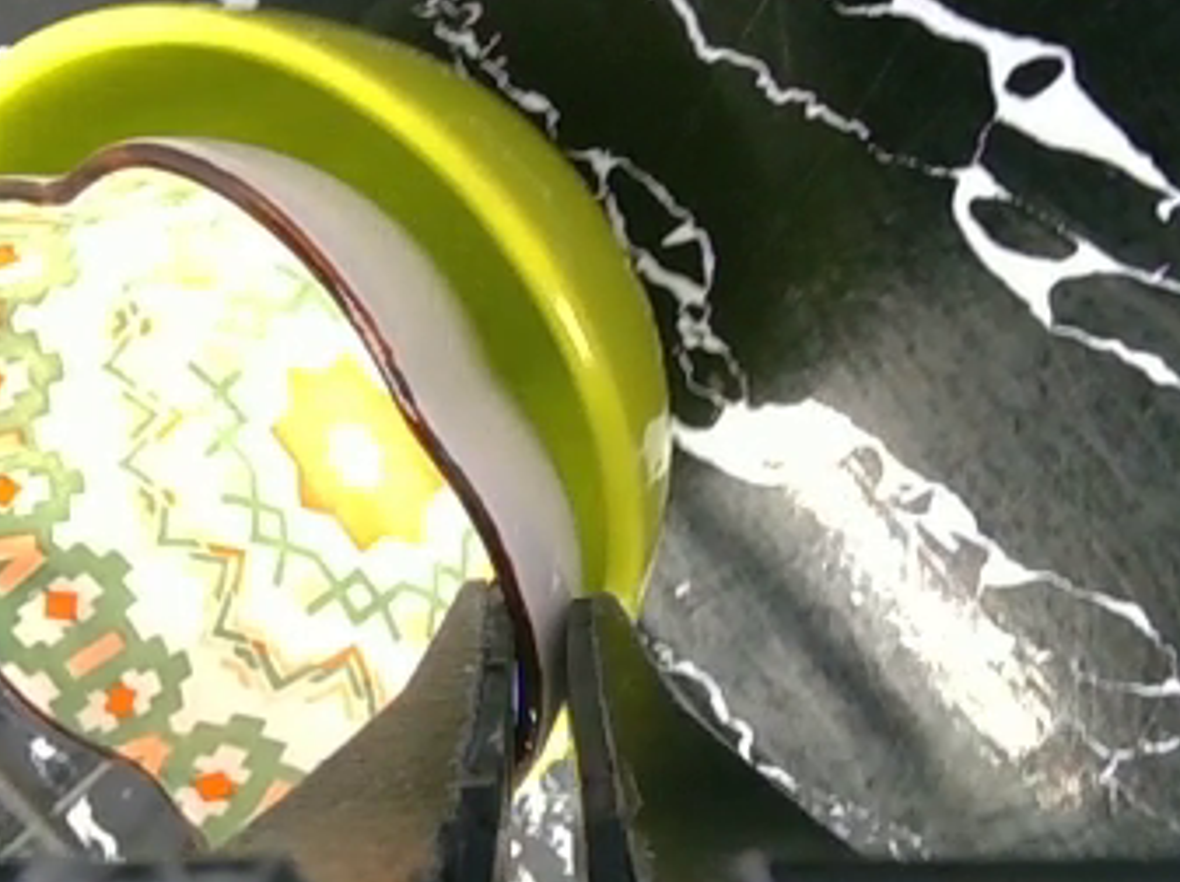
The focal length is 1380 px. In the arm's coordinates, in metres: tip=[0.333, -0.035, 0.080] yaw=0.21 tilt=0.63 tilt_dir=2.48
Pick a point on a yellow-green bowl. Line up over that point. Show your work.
Yellow-green bowl: at (341, 99)
Where the gripper would land: (741, 405)
Gap right in the picture ≈ -0.030 m
Gap up in the picture ≈ 0.051 m
Picture right, in the arm's axes = (cos(yaw), sin(yaw)) = (cos(0.21), sin(0.21)) = (0.978, 0.208)
Picture up, in the arm's axes = (-sin(yaw), cos(yaw)) = (-0.208, 0.978)
Move = gap right × picture right + gap up × picture up = -0.030 × (0.978, 0.208) + 0.051 × (-0.208, 0.978) = (-0.040, 0.044) m
New position = tip + move = (0.333, -0.035) + (-0.040, 0.044) = (0.293, 0.009) m
Length of the move = √((-0.040)² + 0.044²) = 0.059 m
Already lined up (within 0.02 m)? 0.059 ≥ 0.02, so no
